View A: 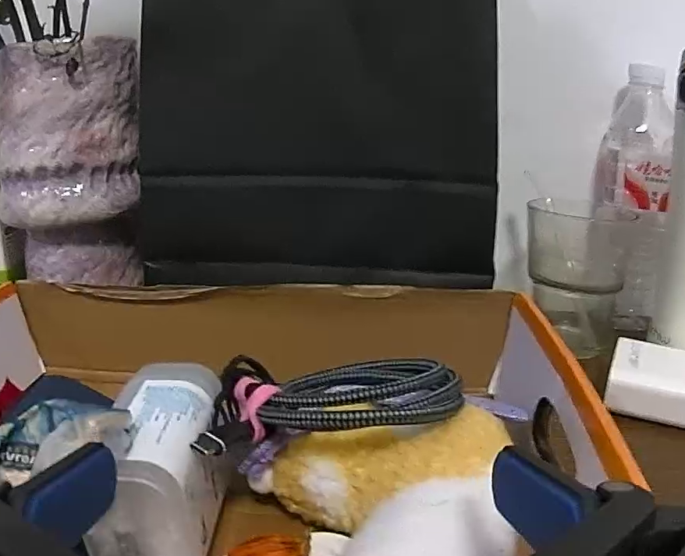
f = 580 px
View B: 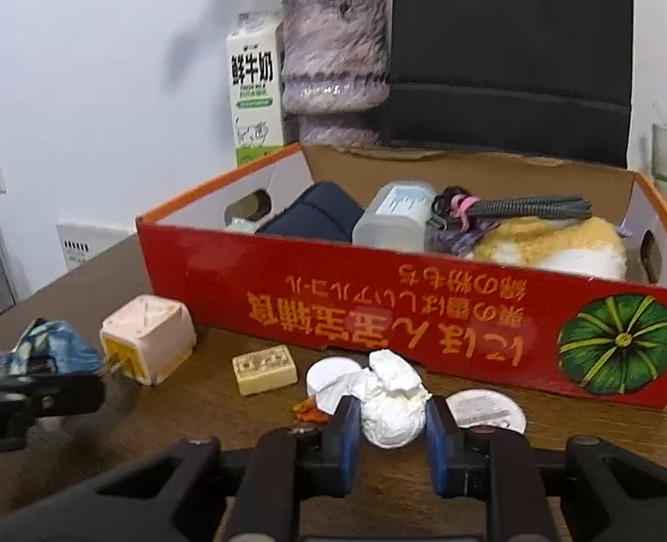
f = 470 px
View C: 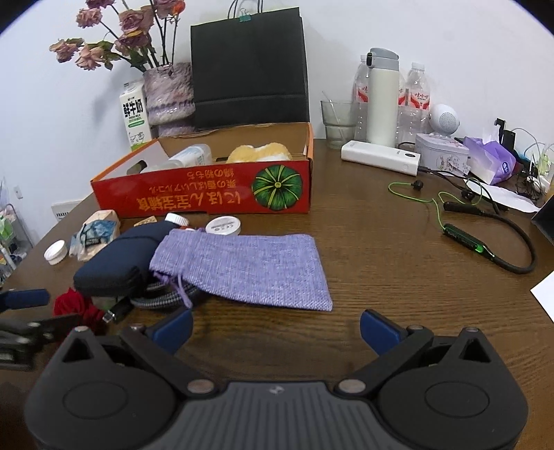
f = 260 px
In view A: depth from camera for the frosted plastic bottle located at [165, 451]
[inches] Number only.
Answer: 7.3
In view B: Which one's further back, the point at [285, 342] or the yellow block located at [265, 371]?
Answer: point at [285, 342]
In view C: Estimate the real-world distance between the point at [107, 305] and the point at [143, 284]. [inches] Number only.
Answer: 2.3
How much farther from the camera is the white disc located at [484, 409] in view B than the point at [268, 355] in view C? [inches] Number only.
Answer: 1.1
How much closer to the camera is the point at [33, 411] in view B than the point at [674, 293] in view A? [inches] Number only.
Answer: 8.6
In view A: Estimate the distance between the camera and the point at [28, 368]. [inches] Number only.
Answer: 13.3
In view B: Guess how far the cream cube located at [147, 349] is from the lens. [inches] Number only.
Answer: 9.5
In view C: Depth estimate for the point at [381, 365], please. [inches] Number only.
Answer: 2.5
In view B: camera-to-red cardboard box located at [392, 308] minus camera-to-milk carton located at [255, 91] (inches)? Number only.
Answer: -13.6
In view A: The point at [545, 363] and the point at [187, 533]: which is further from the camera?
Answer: point at [545, 363]
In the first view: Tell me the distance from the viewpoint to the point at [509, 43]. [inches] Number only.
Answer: 17.7
